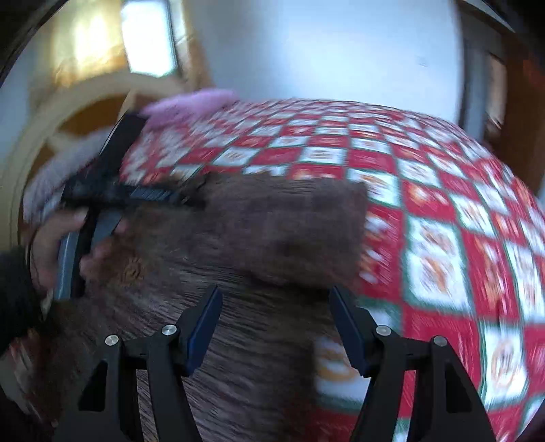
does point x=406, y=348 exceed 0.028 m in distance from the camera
Yep.
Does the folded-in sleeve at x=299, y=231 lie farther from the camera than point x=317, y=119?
Nope.
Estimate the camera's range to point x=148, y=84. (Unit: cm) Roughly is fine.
97 cm.
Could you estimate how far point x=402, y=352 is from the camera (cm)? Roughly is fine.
Around 6 cm.
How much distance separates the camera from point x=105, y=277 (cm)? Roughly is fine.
Its depth is about 21 cm.
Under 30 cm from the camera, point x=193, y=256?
Yep.
